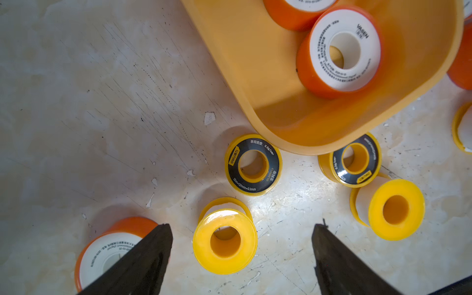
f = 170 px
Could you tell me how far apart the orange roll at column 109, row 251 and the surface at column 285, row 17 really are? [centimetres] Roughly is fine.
24
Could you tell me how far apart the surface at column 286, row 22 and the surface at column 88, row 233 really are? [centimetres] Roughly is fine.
27
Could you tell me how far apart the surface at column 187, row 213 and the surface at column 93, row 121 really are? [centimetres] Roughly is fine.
12
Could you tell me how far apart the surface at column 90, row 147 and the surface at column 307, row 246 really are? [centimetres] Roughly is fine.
24
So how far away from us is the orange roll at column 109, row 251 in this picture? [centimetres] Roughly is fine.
14
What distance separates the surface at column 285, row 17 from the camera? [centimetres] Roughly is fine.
15
